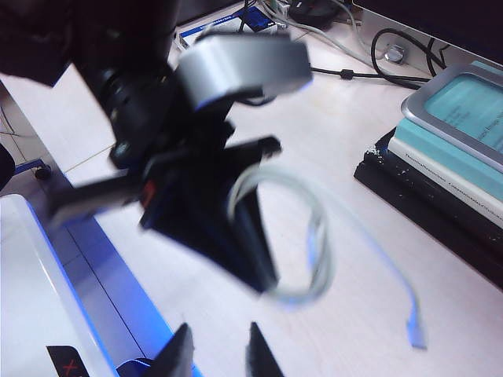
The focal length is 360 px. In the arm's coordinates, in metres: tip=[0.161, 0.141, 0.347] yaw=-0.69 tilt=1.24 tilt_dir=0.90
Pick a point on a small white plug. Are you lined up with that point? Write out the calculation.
Small white plug: pixel (416, 331)
Where the gripper would land if it went straight down: below the image
Error right in the image ≈ 0.164 m
Error up in the image ≈ 0.100 m
Image right, in the arm's axes = (cos(yaw), sin(yaw)) = (cos(-0.69), sin(-0.69)) = (0.771, -0.637)
Image up, in the arm's axes = (-sin(yaw), cos(yaw)) = (0.637, 0.771)
Move = error right * image right + error up * image up = 0.164 * (0.771, -0.637) + 0.100 * (0.637, 0.771) = (0.190, -0.027) m
New position = tip + move = (0.161, 0.141) + (0.190, -0.027) = (0.351, 0.114) m
Length of the move = sqrt(0.190^2 + (-0.027)^2) = 0.192 m
Lined up (within 0.02 m)? 0.192 >= 0.02, so no
